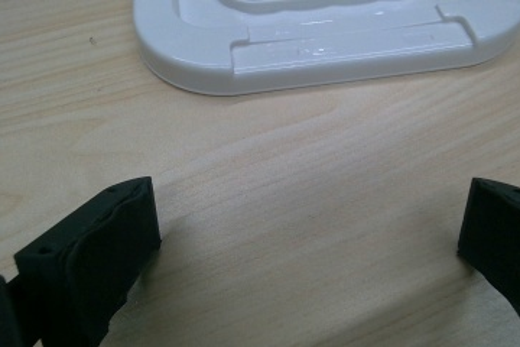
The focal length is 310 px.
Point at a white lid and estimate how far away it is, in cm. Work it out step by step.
Pixel: (321, 49)
Edges: (140, 47), (507, 47)
Apparent size = 507 - 140 = 367 px
True size ~ 14.6 cm
Depth = focal length * true size / apparent size = 310 * 14.6 / 367 = 12.3 cm
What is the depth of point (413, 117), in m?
0.117
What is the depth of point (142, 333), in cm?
8.6
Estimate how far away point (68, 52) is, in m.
0.134
